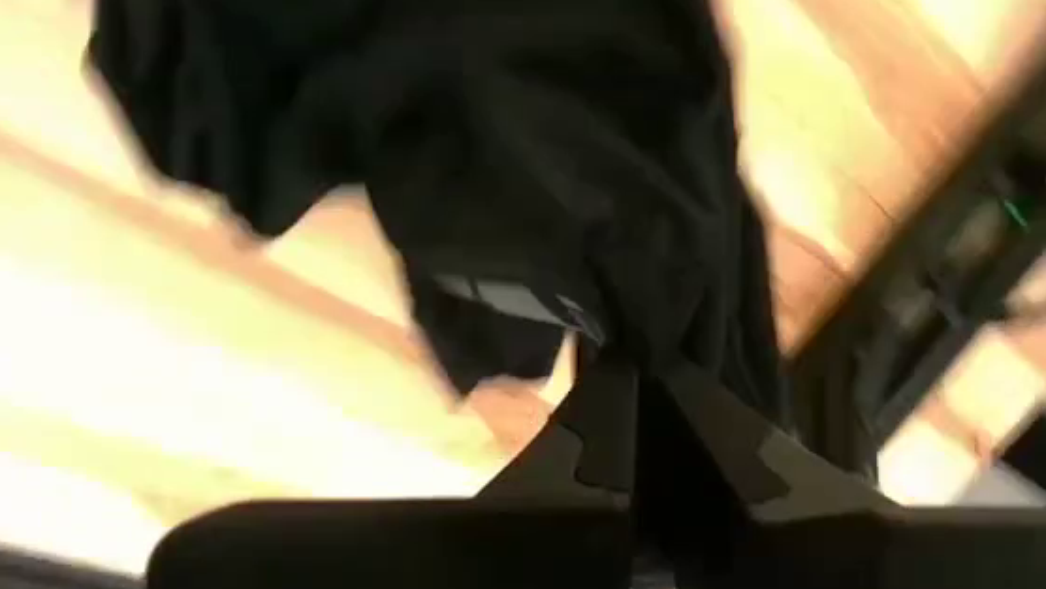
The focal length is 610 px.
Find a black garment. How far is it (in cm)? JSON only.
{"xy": [473, 66], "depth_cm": 19.1}
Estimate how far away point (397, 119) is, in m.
0.20
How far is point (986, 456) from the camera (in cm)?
38.6
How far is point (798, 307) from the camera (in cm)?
29.1
